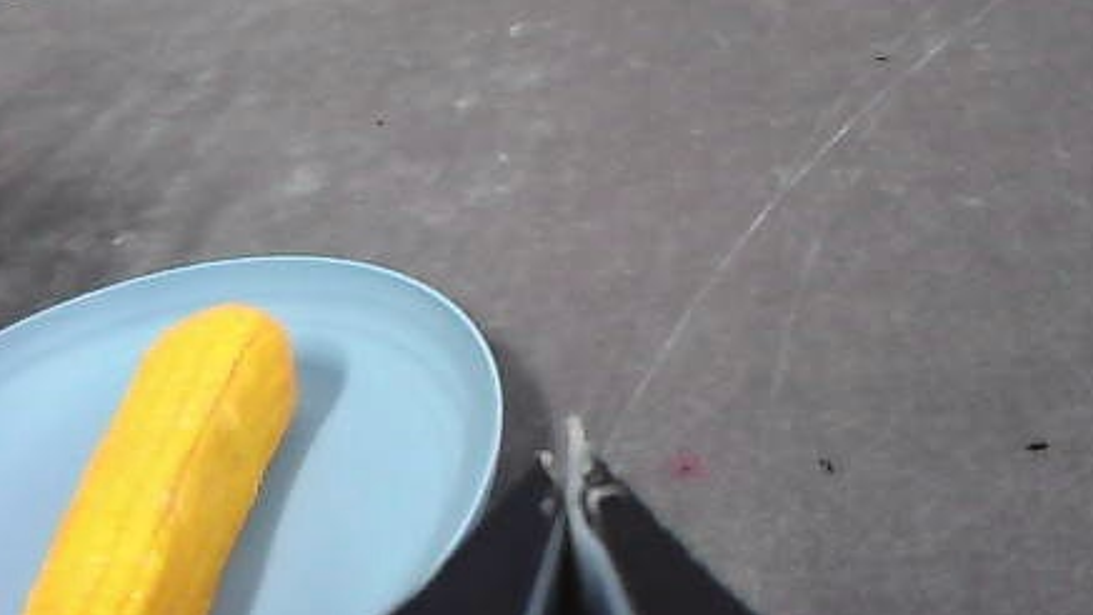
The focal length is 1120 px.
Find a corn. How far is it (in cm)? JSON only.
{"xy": [126, 588], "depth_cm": 24.9}
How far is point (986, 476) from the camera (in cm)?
28.3
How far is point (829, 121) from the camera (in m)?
0.45
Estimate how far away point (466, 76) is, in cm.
54.5
